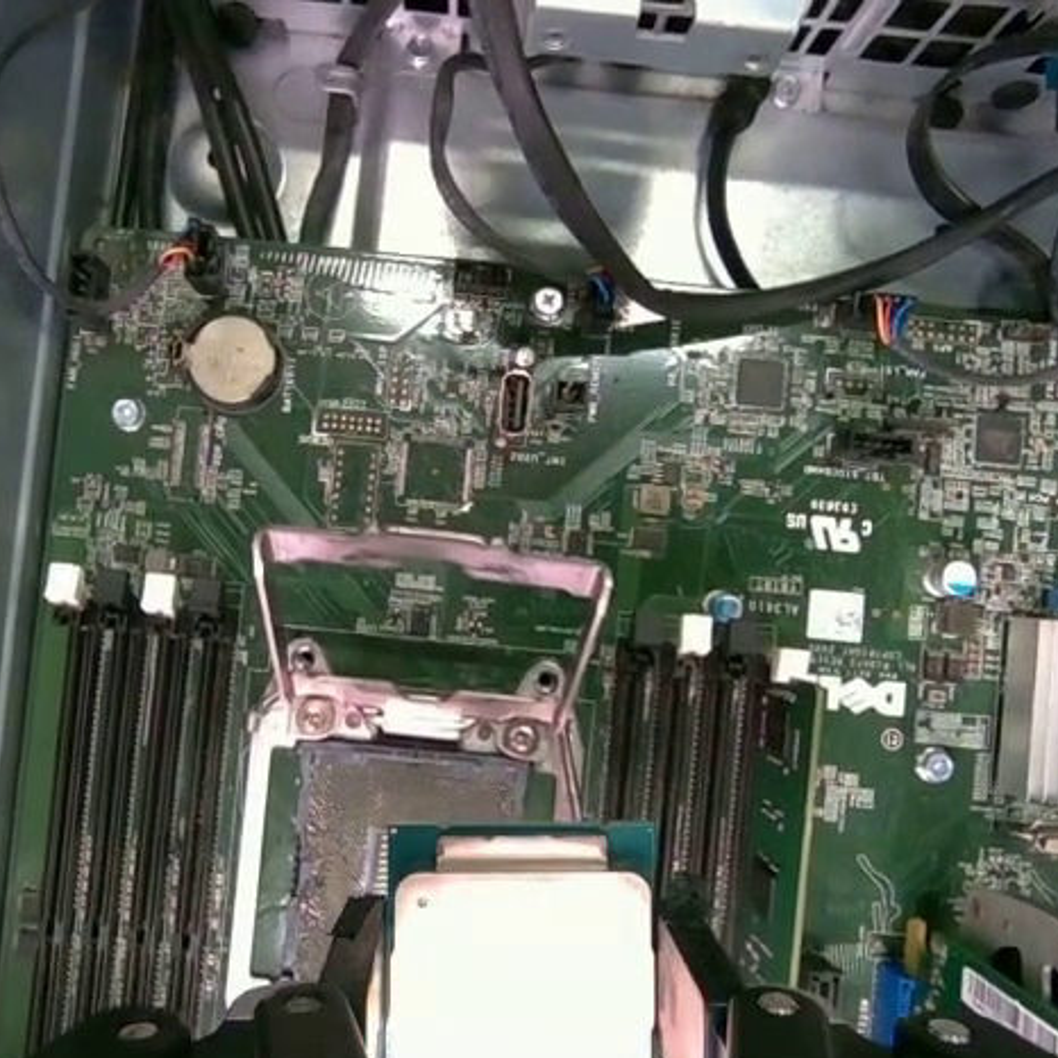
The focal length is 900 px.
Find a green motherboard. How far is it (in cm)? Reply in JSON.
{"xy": [786, 498], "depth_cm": 21.2}
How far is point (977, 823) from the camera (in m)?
0.210
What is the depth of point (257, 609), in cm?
20.8
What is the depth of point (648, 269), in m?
0.226
